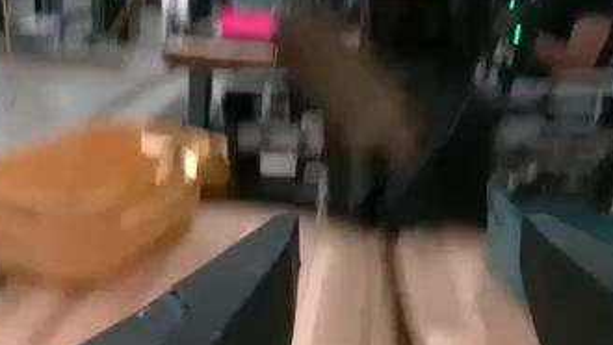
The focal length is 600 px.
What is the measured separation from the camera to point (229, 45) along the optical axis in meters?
1.79

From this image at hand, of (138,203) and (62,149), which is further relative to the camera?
(62,149)

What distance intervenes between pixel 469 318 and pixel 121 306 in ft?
0.91

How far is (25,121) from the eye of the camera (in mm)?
3518

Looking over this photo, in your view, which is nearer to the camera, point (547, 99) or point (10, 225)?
point (547, 99)

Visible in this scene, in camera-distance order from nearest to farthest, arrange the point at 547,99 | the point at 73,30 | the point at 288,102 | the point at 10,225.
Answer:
1. the point at 547,99
2. the point at 288,102
3. the point at 10,225
4. the point at 73,30

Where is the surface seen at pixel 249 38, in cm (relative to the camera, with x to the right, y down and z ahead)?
(-16.9, -41.1, 183.7)

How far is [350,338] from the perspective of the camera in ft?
1.52

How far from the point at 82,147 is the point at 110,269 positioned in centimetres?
17.9

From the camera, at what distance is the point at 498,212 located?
54.8 cm

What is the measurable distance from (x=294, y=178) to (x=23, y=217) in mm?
271

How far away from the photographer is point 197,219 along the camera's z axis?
63.9cm

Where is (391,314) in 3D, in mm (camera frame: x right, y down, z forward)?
(70, 116, 496)

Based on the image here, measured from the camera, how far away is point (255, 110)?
1.013 ft

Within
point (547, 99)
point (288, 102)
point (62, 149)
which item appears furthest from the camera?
point (62, 149)

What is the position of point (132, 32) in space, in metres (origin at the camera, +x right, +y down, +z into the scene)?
(-1.418, -1.159, 5.037)

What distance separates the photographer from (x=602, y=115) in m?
0.26

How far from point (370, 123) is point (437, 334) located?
0.28m

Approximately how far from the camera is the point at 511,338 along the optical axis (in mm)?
469

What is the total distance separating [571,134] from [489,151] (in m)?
0.04

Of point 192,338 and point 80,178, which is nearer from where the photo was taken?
point 192,338

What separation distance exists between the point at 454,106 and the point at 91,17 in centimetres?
528.0

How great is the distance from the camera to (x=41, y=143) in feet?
1.96
